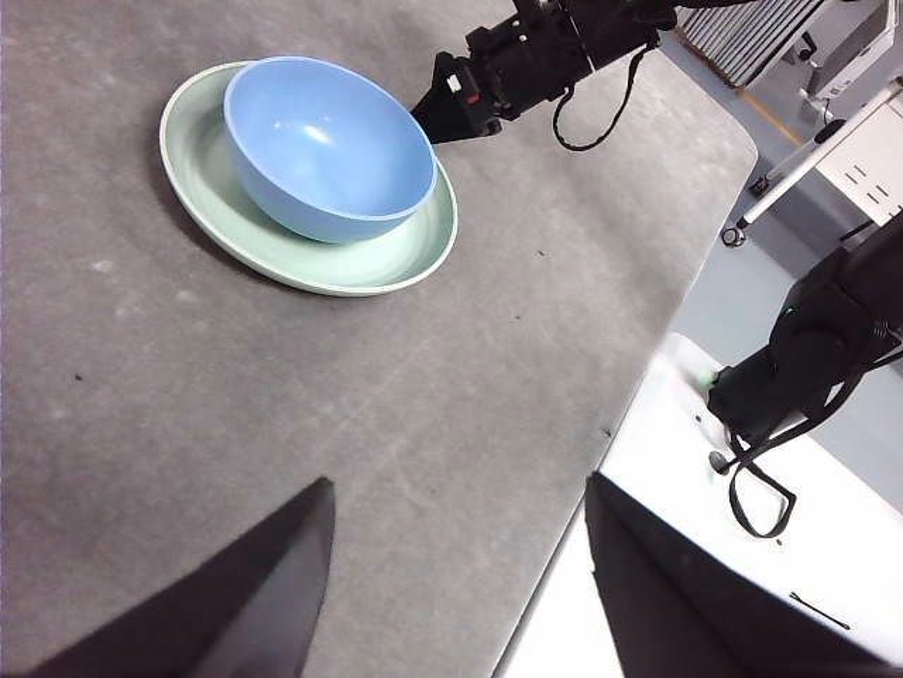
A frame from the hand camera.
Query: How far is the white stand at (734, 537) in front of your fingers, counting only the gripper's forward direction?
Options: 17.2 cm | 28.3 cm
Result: 28.3 cm
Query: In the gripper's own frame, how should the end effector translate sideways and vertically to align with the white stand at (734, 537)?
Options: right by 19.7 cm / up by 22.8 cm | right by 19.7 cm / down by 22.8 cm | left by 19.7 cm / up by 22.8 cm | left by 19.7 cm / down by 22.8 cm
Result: right by 19.7 cm / down by 22.8 cm
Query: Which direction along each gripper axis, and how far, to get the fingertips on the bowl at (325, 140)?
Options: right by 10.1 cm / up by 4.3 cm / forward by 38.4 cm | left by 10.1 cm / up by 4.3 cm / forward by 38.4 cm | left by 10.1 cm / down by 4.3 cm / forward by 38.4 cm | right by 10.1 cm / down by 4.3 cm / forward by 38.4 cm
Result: left by 10.1 cm / up by 4.3 cm / forward by 38.4 cm
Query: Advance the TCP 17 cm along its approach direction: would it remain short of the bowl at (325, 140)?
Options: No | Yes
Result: Yes
